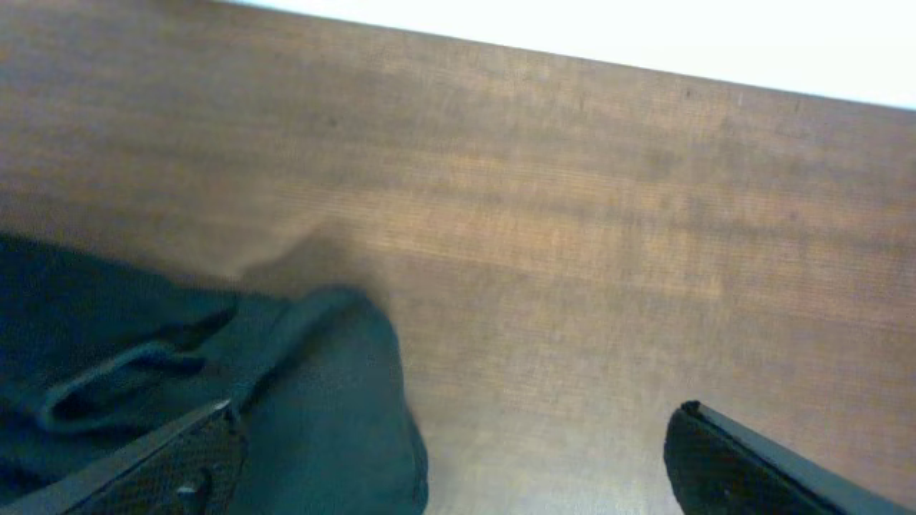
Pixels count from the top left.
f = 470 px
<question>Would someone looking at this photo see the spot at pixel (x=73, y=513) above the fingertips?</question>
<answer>No</answer>
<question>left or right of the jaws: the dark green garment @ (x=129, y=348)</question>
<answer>Left</answer>
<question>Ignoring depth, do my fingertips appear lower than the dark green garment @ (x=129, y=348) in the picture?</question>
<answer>Yes</answer>
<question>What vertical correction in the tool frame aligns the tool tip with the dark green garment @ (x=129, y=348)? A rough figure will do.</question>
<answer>7 centimeters down</answer>
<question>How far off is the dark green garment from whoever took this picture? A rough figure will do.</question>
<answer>24 centimeters</answer>
